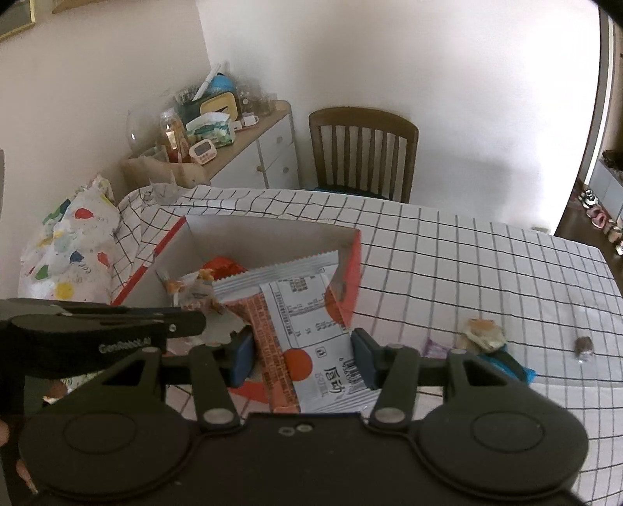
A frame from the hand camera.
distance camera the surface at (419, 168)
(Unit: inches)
41.4
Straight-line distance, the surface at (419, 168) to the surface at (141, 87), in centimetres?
107.1
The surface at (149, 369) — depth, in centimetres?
7.2
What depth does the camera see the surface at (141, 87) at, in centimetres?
70.6
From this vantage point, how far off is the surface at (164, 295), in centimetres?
38.7
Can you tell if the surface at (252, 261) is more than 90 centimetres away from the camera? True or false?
False
